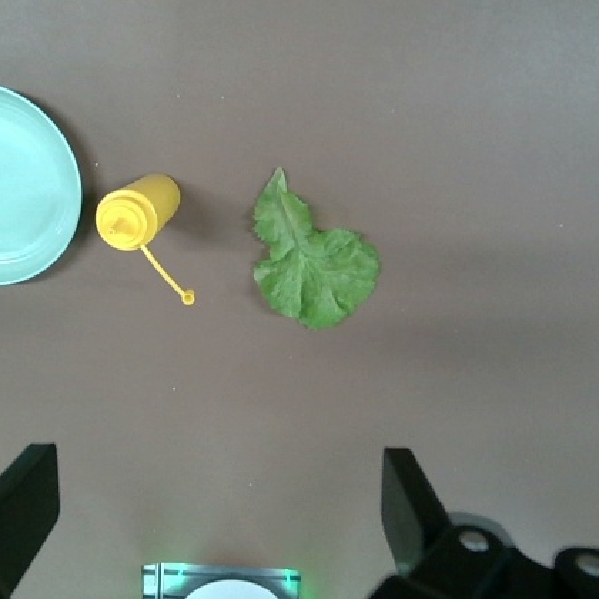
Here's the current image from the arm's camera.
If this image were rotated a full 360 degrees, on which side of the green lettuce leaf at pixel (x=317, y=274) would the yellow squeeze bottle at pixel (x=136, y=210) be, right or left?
left
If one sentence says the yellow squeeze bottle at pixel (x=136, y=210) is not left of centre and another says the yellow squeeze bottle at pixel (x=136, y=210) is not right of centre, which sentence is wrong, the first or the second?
the first
